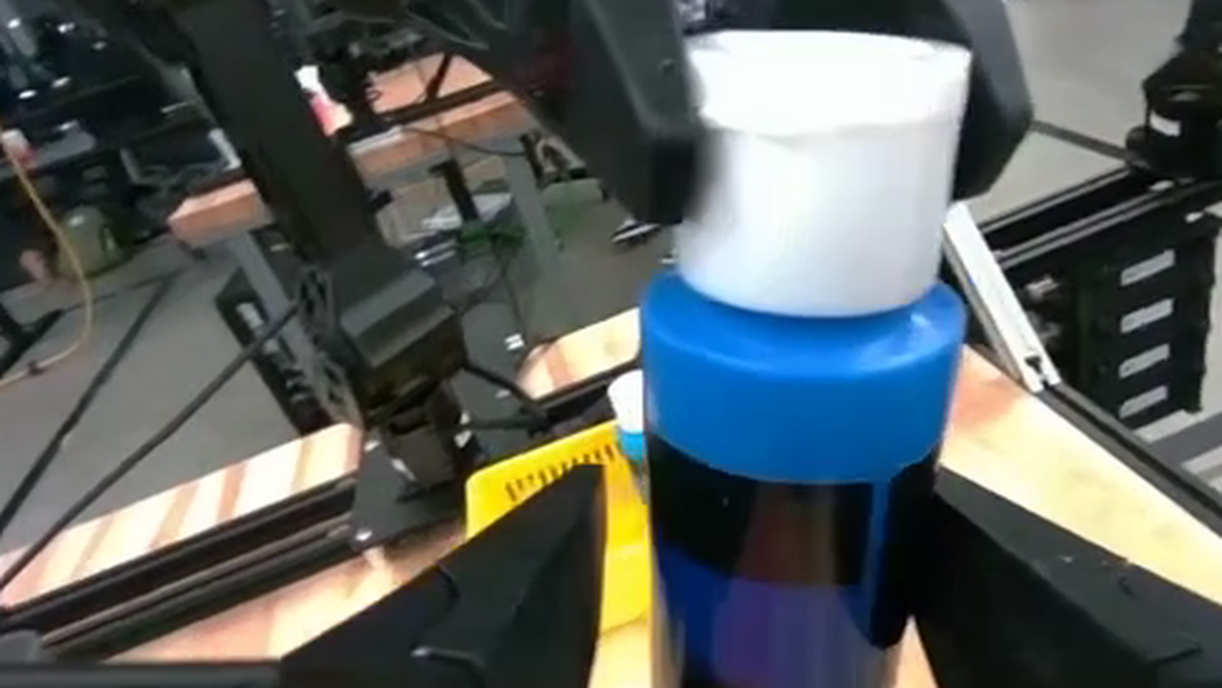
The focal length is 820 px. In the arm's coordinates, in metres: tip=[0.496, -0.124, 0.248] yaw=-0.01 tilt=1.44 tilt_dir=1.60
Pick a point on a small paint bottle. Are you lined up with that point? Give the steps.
Small paint bottle: at (796, 480)
Where the gripper would land if lowered vertically: (762, 503)
Gap right in the picture ≈ 0.007 m
Gap up in the picture ≈ -0.026 m, ignoring height (the point only appears above the landing spot because of the viewpoint)
Picture right, in the arm's axes = (cos(yaw), sin(yaw)) = (cos(-0.01), sin(-0.01)) = (1.000, -0.010)
Picture up, in the arm's axes = (-sin(yaw), cos(yaw)) = (0.010, 1.000)
Move = gap right × picture right + gap up × picture up = 0.007 × (1.000, -0.010) + (-0.026) × (0.010, 1.000) = (0.007, -0.026) m
New position = tip + move = (0.496, -0.124) + (0.007, -0.026) = (0.503, -0.150) m
Distance to move = √(0.007² + (-0.026)²) = 0.027 m
Lined up (within 0.02 m)? 0.027 ≥ 0.02, so no
